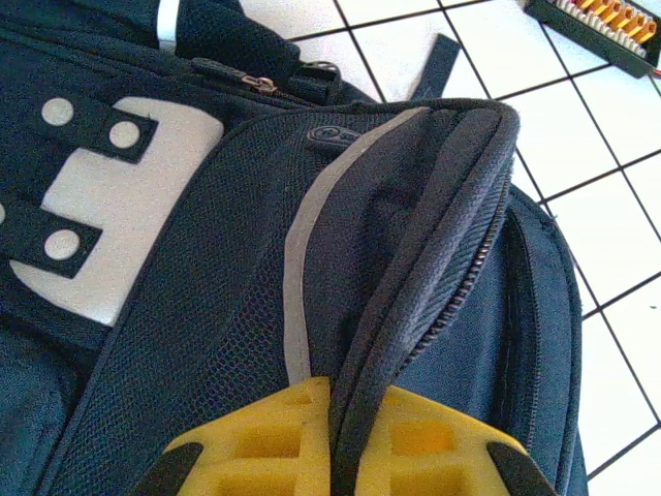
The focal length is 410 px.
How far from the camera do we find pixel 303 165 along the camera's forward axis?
16.3cm

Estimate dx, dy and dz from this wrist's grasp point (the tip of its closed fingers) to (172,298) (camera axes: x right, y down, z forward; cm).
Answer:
(-6.5, -1.5, 7.4)

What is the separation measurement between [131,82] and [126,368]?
0.142 m

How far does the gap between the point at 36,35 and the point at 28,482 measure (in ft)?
0.695

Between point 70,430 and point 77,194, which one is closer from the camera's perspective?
point 70,430

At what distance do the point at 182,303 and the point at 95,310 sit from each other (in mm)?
41

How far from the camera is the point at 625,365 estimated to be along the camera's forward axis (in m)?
0.331

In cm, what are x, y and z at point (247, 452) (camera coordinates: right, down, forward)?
(-1.3, 3.3, 6.7)

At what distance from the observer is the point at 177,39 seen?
24.6 centimetres

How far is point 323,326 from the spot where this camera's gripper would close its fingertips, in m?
0.019

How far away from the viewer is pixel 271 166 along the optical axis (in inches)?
6.90

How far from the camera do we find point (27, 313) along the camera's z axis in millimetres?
166

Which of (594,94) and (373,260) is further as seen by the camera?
(594,94)

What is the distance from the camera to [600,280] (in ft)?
1.133

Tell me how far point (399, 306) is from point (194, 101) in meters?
0.183

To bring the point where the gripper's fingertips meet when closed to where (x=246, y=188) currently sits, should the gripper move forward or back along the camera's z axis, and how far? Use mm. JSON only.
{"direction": "forward", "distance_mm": 84}

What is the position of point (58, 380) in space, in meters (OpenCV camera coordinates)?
(-0.108, 0.052, 0.162)

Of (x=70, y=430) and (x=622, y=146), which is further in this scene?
(x=622, y=146)

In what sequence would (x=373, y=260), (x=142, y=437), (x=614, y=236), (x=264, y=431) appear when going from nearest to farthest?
1. (x=264, y=431)
2. (x=373, y=260)
3. (x=142, y=437)
4. (x=614, y=236)

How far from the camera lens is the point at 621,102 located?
0.401 m

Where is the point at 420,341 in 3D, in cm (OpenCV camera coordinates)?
(1.6, 1.6, 7.0)

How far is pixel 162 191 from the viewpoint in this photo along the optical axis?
19.4 cm

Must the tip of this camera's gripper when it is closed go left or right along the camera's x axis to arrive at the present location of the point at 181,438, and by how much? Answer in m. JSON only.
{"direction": "left", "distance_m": 0.025}

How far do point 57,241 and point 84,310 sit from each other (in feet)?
0.113

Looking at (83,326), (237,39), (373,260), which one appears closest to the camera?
(373,260)

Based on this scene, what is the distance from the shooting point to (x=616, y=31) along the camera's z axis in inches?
15.72
